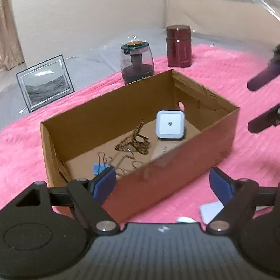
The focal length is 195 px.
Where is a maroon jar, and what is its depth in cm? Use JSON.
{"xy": [179, 45], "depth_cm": 78.5}
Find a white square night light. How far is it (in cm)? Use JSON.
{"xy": [170, 124], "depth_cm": 44.1}
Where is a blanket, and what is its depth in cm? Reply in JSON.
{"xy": [271, 166], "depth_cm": 36.8}
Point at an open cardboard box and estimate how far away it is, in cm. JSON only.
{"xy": [194, 150], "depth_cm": 30.0}
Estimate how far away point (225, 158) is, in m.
0.399
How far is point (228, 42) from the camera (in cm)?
119.7
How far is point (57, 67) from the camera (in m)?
0.689
